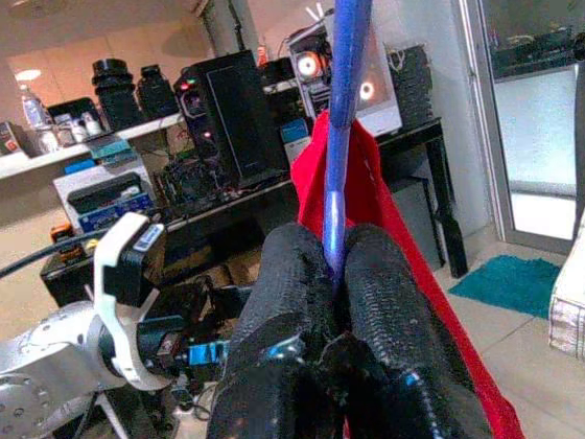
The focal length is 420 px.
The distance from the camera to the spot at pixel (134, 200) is 138.1 cm.
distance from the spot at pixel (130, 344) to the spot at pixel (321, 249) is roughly 24.5 cm
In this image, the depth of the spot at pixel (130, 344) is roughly 28.3 cm.
